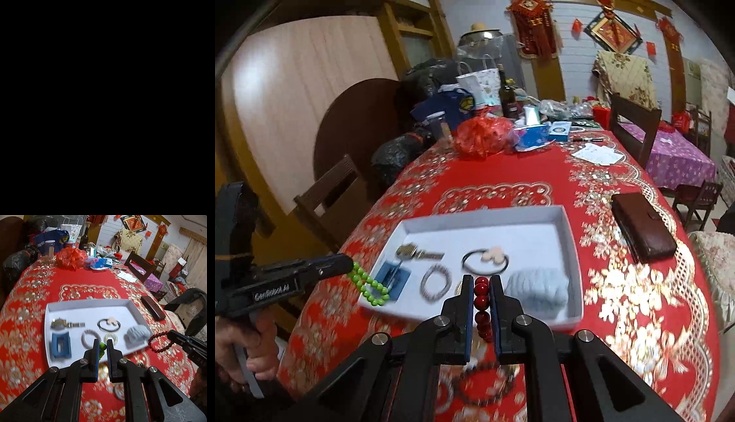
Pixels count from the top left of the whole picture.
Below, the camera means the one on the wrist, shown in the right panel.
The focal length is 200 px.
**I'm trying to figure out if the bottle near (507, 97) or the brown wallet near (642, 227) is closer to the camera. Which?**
The brown wallet is closest.

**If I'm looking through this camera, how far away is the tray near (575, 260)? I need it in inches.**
It's roughly 9.7 inches from the lens.

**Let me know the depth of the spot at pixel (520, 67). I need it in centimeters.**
Close to 135.7 centimeters.

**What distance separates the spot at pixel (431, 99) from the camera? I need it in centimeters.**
Somewhere near 71.7 centimeters.

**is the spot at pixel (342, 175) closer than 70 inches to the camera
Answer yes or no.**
yes

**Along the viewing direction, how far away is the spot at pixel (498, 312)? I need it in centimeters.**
About 8.3 centimeters from the camera.

